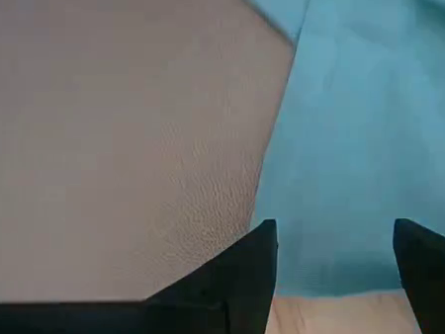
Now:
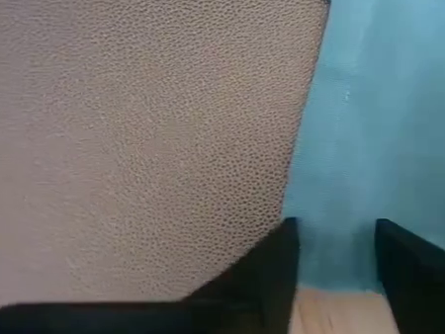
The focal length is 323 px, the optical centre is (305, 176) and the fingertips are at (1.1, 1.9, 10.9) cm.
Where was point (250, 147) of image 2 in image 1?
[225, 166]
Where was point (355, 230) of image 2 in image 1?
[320, 237]
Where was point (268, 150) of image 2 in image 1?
[239, 167]
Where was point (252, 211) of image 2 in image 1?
[225, 223]
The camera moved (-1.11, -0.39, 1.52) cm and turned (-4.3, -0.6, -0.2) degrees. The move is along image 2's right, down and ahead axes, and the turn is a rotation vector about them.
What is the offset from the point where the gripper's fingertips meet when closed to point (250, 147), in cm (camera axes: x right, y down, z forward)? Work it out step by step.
Same point in image 1: (225, 166)
Lens distortion: small
With the camera's turn undone = (225, 166) rotated by (4.3, 0.6, 0.2) degrees = (228, 141)
Disparity in x = 228 - 250 = -22 px
Pixels from centre = 228 - 305 = -77 px
Depth = (focal length · move right - pixels from centre · move ahead) / disparity = (323 · (-1.11) - (-77) · 1.52) / (-22) = (-358.53 - (-117.04)) / (-22) = -241.49 / (-22) = 11.0 cm
Right of the camera = (x - centre x) · depth / focal length = (250 - 305) · 11.0 / 323 = -1.9 cm
Down from the camera = (y - centre y) · depth / focal length = (147 - 176) · 11.0 / 323 = -1.0 cm
From the fingertips = (right, down, depth) - fingertips = (-1.9, -1.0, 11.0) - (1.1, 1.9, 10.9) = (-3.0, -2.9, 0.1) cm
Between the fingers? no
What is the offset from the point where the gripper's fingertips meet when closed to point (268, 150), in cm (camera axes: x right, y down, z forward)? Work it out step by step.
Same point in image 1: (239, 167)
Lens distortion: small
With the camera's turn undone = (239, 167) rotated by (4.3, 0.6, 0.2) degrees = (242, 142)
Disparity in x = 242 - 268 = -26 px
Pixels from centre = 242 - 305 = -63 px
Depth = (focal length · move right - pixels from centre · move ahead) / disparity = (323 · (-1.11) - (-63) · 1.52) / (-26) = (-358.53 - (-95.76)) / (-26) = -262.77 / (-26) = 10.1 cm
Right of the camera = (x - centre x) · depth / focal length = (268 - 305) · 10.1 / 323 = -1.2 cm
Down from the camera = (y - centre y) · depth / focal length = (150 - 176) · 10.1 / 323 = -0.8 cm
From the fingertips = (right, down, depth) - fingertips = (-1.2, -0.8, 10.1) - (1.1, 1.9, 10.9) = (-2.3, -2.7, -0.8) cm
Between the fingers? no
